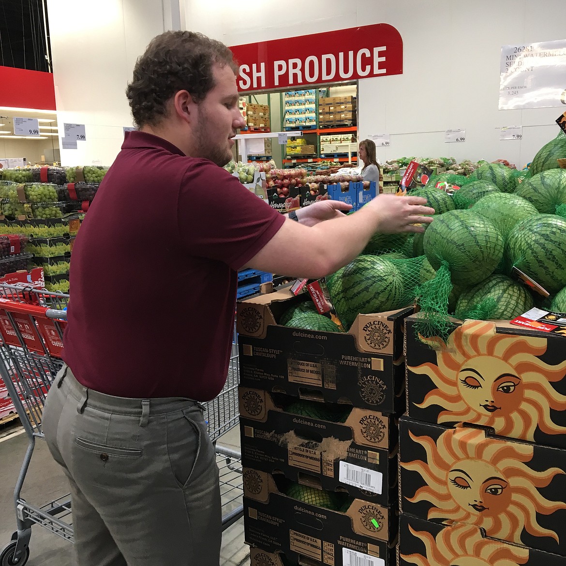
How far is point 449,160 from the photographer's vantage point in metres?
7.36

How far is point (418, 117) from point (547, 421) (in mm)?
7660

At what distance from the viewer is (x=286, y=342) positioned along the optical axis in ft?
4.59

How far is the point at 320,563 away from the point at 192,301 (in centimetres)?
88

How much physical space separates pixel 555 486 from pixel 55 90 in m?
9.03

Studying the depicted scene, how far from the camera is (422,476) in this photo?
3.96 feet

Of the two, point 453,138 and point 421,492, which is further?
point 453,138

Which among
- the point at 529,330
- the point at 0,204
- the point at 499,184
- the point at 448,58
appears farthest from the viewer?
the point at 448,58

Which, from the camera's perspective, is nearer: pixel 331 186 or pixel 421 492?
pixel 421 492

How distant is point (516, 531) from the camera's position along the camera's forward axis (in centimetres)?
111

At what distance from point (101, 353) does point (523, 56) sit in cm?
756

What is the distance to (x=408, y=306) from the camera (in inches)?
54.6

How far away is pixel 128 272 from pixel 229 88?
21.1 inches

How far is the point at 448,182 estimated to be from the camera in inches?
80.7

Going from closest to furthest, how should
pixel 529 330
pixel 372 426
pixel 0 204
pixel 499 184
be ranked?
1. pixel 529 330
2. pixel 372 426
3. pixel 499 184
4. pixel 0 204

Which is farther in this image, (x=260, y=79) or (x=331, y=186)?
(x=260, y=79)

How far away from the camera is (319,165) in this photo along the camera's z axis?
8672 millimetres

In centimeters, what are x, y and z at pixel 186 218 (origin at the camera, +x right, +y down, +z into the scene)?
(-21, -14, 109)

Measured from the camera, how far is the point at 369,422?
1272 mm

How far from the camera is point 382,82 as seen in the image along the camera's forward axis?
810 centimetres

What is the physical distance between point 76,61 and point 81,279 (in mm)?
8058

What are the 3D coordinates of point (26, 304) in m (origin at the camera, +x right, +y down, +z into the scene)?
(-0.99, 0.08, 1.94)

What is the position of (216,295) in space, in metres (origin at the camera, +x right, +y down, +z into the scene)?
(-0.16, 0.03, 1.25)
